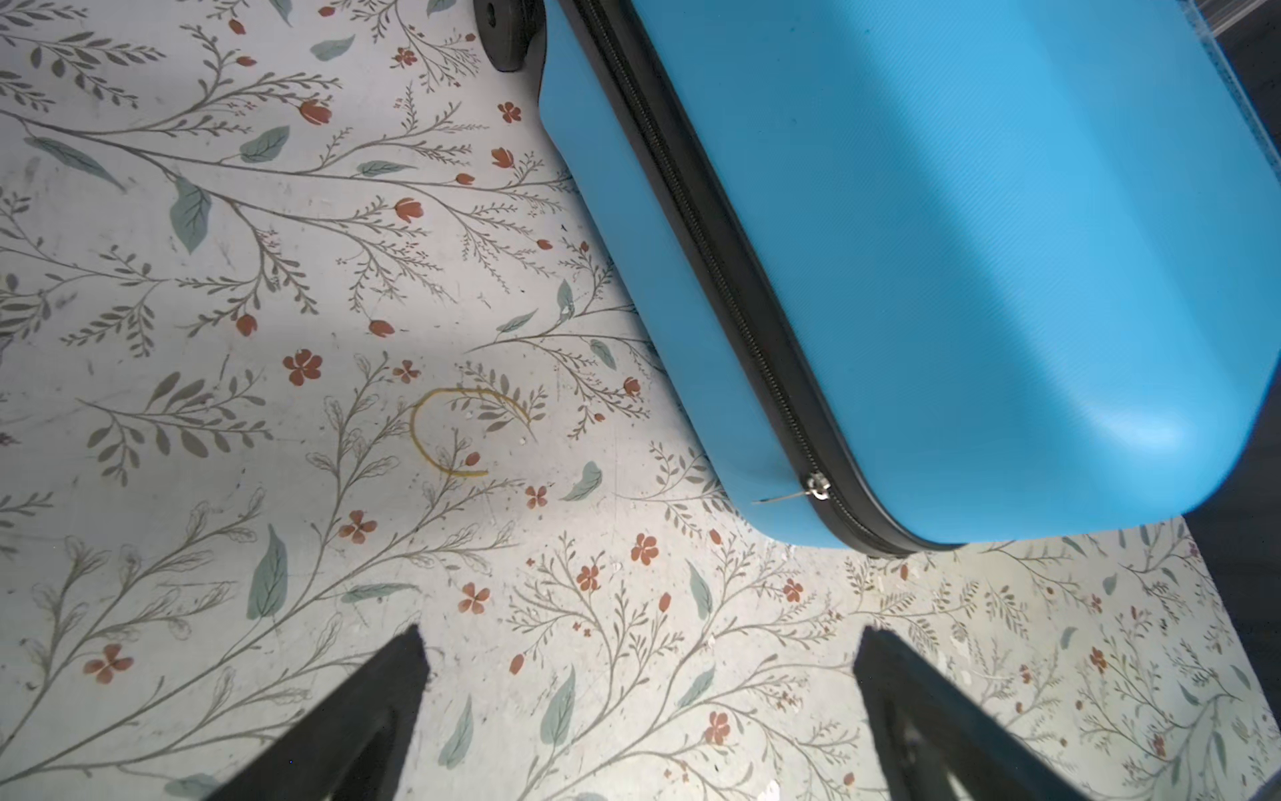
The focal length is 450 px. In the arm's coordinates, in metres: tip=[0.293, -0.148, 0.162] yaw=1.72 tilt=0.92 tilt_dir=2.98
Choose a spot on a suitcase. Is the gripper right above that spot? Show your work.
Suitcase: at (1136, 429)
Going straight down, the gripper lands at: (525, 627)
Offset right in the picture ~ 0.128 m
Offset up in the picture ~ 0.049 m
Picture right, in the arm's axes = (cos(yaw), sin(yaw)) = (cos(1.72), sin(1.72)) = (-0.149, 0.989)
Picture up, in the arm's axes = (-sin(yaw), cos(yaw)) = (-0.989, -0.149)
Move = offset right * picture right + offset up * picture up = 0.128 * (-0.149, 0.989) + 0.049 * (-0.989, -0.149) = (-0.068, 0.119) m
New position = tip + move = (0.293, -0.148) + (-0.068, 0.119) = (0.225, -0.029) m
Length of the move = sqrt((-0.068)**2 + 0.119**2) = 0.137 m
Lined up (within 0.02 m)? 0.137 >= 0.02, so no
